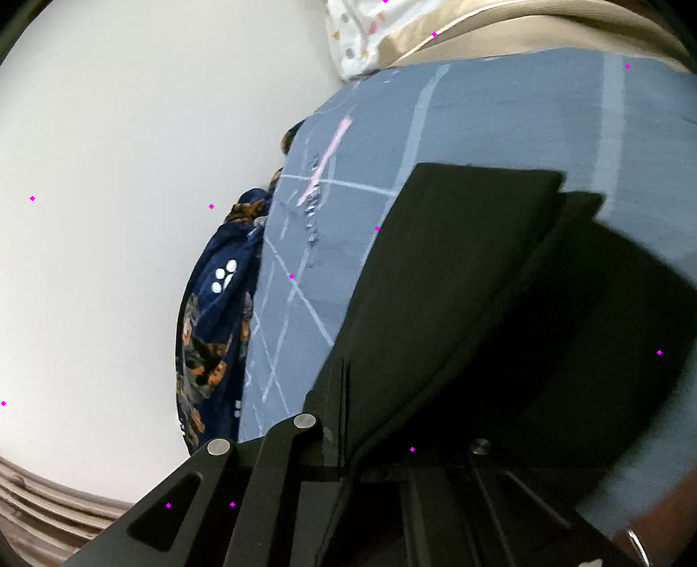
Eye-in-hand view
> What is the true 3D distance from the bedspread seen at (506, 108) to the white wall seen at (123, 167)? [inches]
~27.7 inches.
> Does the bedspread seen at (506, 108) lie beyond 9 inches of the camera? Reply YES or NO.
NO.
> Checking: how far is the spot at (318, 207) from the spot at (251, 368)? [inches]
~13.1 inches.
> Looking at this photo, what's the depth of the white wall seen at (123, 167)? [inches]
~17.3 inches.
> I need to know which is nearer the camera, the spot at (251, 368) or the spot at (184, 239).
The spot at (251, 368).
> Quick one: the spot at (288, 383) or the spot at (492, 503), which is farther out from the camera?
The spot at (288, 383).
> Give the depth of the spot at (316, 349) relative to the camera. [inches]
~9.6 inches.
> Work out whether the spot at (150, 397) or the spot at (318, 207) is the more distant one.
The spot at (150, 397).
